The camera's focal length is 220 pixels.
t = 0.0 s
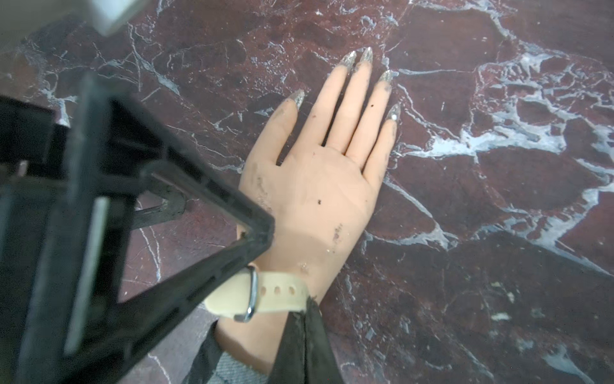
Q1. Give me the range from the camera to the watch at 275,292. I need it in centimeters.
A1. 9.5 cm.

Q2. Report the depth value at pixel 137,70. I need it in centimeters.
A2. 22.0 cm.

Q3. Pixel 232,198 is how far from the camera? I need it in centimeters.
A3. 8.0 cm.

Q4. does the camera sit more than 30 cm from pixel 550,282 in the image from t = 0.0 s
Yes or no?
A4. No.

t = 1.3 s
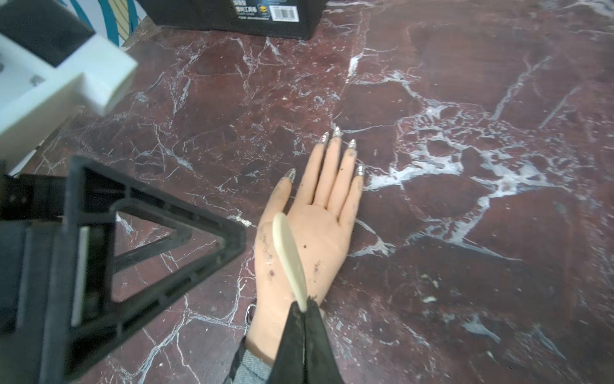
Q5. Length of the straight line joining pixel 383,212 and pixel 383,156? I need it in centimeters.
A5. 6.1 cm.

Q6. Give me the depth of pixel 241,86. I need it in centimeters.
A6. 32.6 cm.

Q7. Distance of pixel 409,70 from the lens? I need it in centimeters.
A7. 27.8 cm.

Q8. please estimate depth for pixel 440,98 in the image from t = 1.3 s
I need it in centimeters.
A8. 25.5 cm.

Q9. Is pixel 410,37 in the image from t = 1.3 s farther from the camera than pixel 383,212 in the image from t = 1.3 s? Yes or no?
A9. Yes.

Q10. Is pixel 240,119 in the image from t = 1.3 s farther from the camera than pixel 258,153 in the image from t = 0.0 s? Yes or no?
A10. Yes.

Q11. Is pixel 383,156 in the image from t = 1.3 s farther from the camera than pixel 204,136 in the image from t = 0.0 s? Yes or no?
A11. Yes.

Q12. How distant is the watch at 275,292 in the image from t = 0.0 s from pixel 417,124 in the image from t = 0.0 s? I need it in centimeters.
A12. 16.0 cm.

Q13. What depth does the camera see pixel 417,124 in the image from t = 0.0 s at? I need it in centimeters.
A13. 17.4 cm.

